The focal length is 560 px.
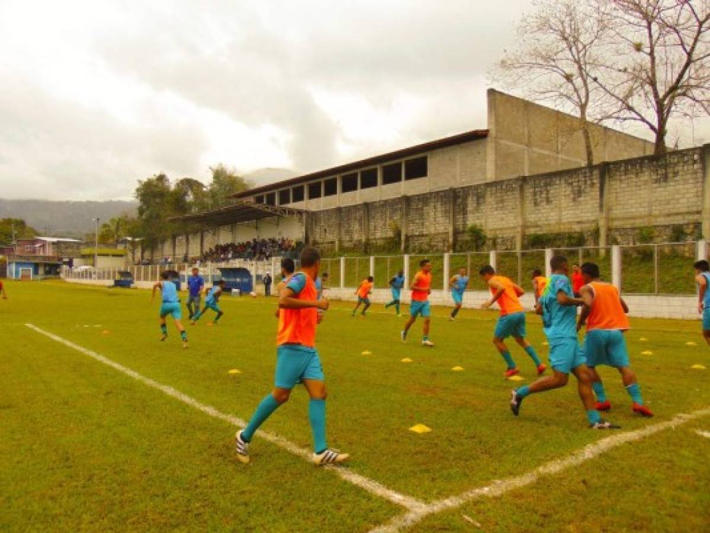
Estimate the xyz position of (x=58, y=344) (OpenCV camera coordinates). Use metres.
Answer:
(-6.75, 1.77, 12.74)

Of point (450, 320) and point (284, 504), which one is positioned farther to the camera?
point (450, 320)

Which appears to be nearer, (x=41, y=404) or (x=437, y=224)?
(x=41, y=404)

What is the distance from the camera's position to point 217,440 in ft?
17.8

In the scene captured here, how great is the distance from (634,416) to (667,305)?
53.9 feet

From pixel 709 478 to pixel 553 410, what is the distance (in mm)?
2269

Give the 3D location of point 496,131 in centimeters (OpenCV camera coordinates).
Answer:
(939, -898, 3719)

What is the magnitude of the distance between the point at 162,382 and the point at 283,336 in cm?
409

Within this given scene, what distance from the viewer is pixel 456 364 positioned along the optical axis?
33.4ft

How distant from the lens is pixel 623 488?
4188 mm

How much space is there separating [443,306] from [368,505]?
24.9 m

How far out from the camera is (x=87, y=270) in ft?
261

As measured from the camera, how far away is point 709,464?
15.4 ft

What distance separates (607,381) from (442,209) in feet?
90.0

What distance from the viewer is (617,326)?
21.1 ft

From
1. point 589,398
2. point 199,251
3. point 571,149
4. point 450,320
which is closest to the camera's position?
point 589,398

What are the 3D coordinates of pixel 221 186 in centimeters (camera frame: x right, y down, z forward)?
(-1885, -1135, 7925)

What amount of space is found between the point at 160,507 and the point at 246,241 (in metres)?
55.3

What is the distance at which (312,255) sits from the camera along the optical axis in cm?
497

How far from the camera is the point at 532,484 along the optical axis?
4.28 m

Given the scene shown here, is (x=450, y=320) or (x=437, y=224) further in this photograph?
(x=437, y=224)

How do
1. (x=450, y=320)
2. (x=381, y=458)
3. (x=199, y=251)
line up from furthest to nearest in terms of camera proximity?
1. (x=199, y=251)
2. (x=450, y=320)
3. (x=381, y=458)

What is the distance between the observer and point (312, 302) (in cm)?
480
